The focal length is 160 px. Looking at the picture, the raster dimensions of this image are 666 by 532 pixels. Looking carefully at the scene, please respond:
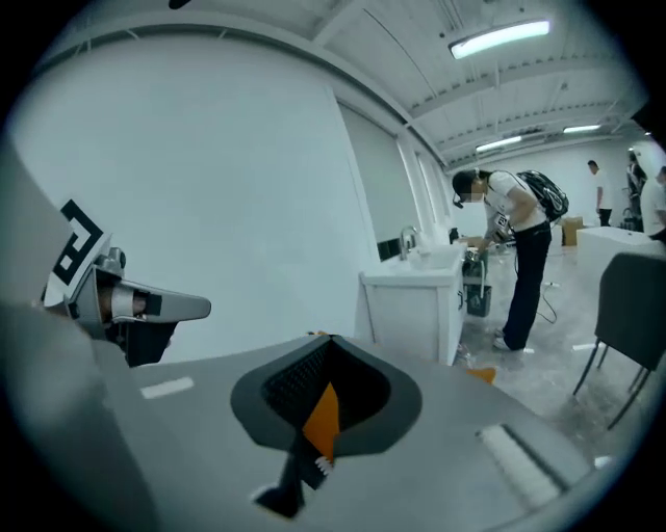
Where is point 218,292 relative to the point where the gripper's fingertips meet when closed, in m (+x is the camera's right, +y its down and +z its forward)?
(-0.396, 0.052, 0.365)

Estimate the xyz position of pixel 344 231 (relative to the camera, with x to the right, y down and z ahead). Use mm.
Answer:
(65, -176, 865)

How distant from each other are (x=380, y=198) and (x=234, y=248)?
133.4 centimetres

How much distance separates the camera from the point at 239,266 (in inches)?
20.73

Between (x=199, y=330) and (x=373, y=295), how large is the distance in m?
0.828

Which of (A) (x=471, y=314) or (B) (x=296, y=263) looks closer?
(B) (x=296, y=263)

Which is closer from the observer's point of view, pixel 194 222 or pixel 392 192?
pixel 194 222

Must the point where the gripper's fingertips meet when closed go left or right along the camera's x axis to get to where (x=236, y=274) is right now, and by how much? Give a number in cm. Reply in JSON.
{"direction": "left", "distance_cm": 34.4}

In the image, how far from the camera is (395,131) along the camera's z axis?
1842 millimetres

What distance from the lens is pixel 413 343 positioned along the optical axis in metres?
0.740

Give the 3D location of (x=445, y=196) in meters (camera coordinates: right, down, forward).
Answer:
(2.525, -1.476, 2.926)

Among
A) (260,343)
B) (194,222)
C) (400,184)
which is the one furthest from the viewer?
(400,184)

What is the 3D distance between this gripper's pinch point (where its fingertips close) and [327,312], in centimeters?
66.8

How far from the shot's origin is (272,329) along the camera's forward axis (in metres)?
0.576

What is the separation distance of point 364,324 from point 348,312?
0.561 ft

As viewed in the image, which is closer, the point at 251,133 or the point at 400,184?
the point at 251,133

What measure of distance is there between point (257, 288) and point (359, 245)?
61.2 centimetres

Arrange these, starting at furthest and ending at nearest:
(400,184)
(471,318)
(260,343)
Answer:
(400,184), (471,318), (260,343)

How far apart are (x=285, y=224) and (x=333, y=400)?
69.1cm

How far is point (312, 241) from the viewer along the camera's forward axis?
2.396 ft

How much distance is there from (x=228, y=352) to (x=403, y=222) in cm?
186.2

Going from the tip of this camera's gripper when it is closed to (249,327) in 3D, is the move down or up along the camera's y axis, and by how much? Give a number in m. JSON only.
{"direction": "down", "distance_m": 0.193}

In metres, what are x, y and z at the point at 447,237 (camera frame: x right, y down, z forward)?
(2.157, -0.473, 2.552)

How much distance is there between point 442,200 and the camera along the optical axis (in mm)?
2680

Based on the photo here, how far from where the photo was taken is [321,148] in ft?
2.647

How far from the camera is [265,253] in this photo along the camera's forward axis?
593 millimetres

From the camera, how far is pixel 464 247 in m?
1.041
